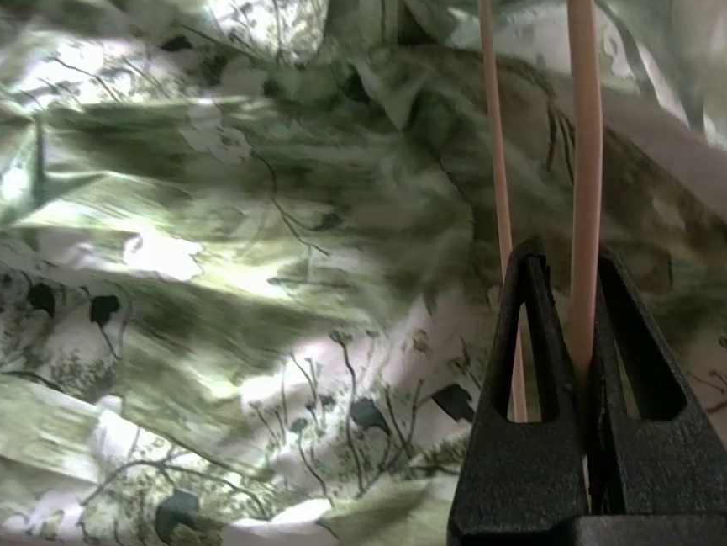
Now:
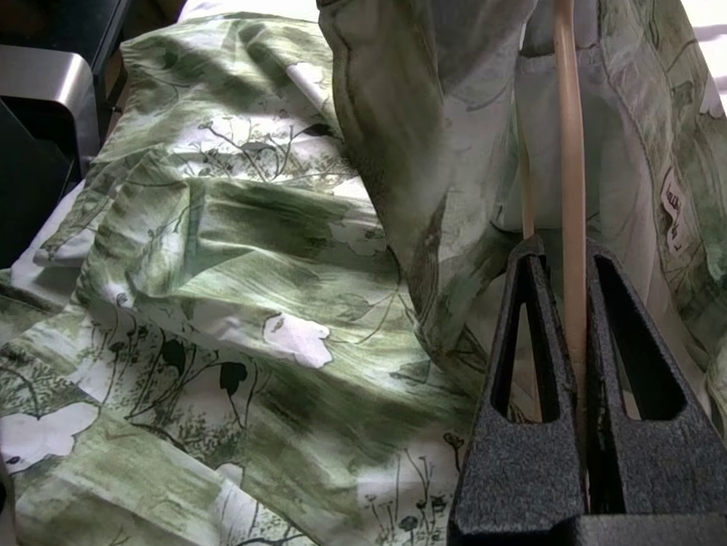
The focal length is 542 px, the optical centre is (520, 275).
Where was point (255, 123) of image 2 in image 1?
[108, 47]
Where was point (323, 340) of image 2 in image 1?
[192, 256]
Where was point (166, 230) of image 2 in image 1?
[9, 168]
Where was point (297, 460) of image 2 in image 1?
[176, 380]
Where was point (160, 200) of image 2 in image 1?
[4, 140]
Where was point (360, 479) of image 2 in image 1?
[243, 389]
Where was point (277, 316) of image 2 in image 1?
[136, 236]
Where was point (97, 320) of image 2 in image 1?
out of view
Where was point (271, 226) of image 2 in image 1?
[127, 150]
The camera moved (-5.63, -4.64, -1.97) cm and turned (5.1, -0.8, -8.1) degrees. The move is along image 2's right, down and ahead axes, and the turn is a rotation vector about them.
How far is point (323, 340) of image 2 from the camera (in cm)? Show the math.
Same point in image 1: (192, 256)
Lens distortion: small
With the camera's turn undone = (192, 256) rotated by (-5.1, 0.8, 8.1) degrees = (206, 259)
Parallax in x = 206 − 323 = -117 px
Pixels from centre = 206 − 520 = -314 px
Depth = (focal length × move right − pixels from centre × move ahead) ÷ parallax = (542 × (-5.63) − (-314) × (-1.97)) ÷ (-117) = (-3051.46 − 618.58) ÷ (-117) = -3670.04 ÷ (-117) = 31.4 cm
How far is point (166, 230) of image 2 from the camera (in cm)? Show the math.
Same point in image 1: (9, 168)
Lens distortion: small
With the camera's turn undone = (9, 168) rotated by (-5.1, 0.8, 8.1) degrees = (49, 150)
Parallax in x = 49 − 166 = -117 px
Pixels from centre = 49 − 520 = -471 px
Depth = (focal length × move right − pixels from centre × move ahead) ÷ parallax = (542 × (-5.63) − (-471) × (-1.97)) ÷ (-117) = (-3051.46 − 927.87) ÷ (-117) = -3979.33 ÷ (-117) = 34.0 cm
